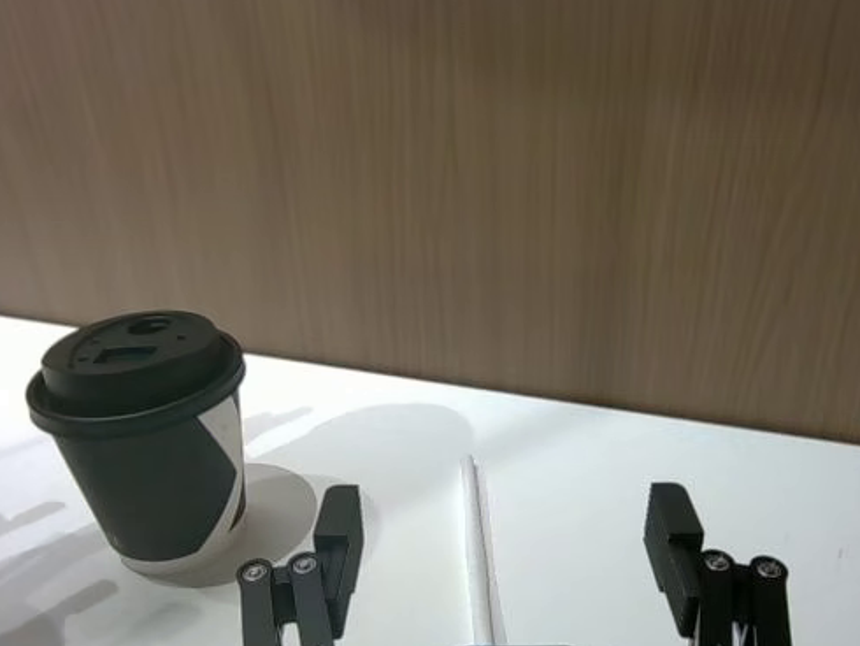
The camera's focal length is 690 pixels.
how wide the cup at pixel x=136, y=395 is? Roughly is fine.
77mm.
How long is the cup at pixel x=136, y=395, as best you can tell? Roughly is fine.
117mm.
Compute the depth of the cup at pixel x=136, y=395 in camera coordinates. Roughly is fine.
271mm.
